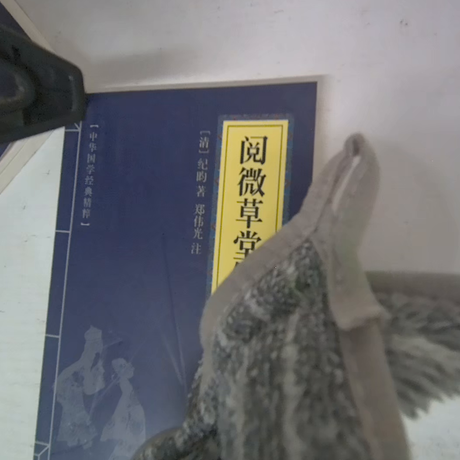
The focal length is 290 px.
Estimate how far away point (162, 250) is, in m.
0.14
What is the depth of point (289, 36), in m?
0.14
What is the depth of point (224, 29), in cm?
14.4
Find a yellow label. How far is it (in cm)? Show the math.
Position in the image: (254, 141)
Edges: (217, 203), (283, 207)
Size in pixels = sqrt((283 - 217)**2 + (207 - 203)**2) = 66 px
Physical size ~ 3.1 cm
Distance from the camera = focal length * physical size / size in pixels = 290 * 3.1 / 66 = 13.6 cm
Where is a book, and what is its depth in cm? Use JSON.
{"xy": [187, 168], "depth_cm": 14.1}
